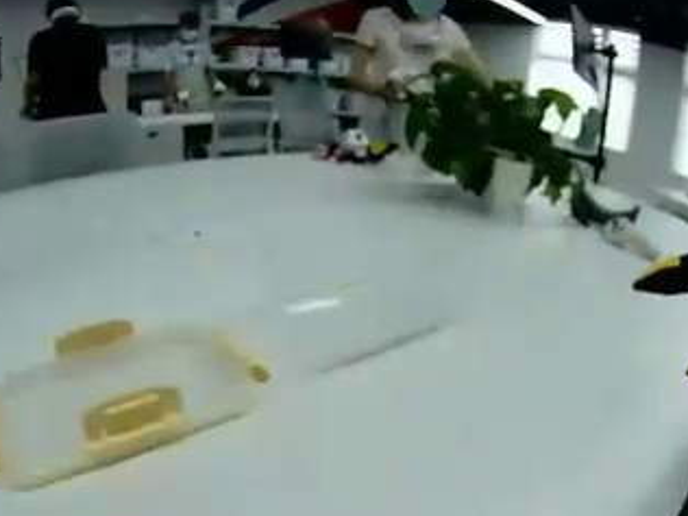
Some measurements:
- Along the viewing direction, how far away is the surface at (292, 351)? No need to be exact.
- ~0.35 meters
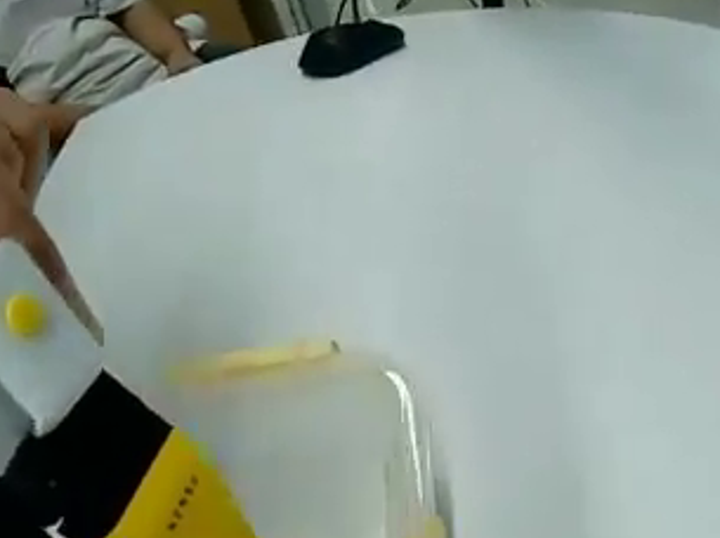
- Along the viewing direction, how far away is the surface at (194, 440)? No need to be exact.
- ~0.23 meters
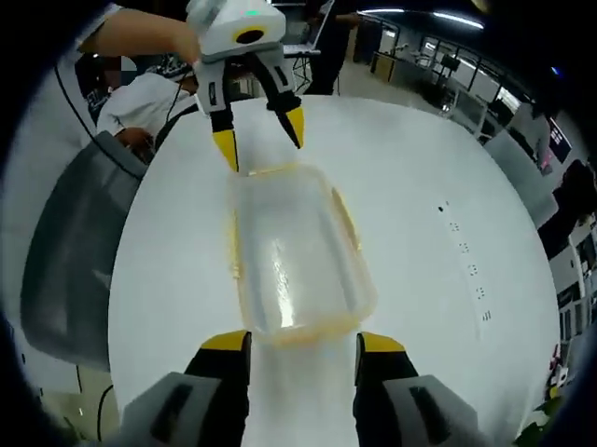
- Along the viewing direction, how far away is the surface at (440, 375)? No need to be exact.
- ~0.16 meters
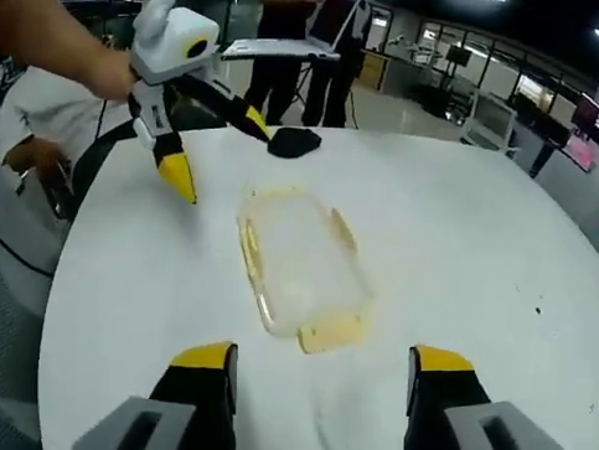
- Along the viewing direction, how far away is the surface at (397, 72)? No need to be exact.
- ~3.70 meters
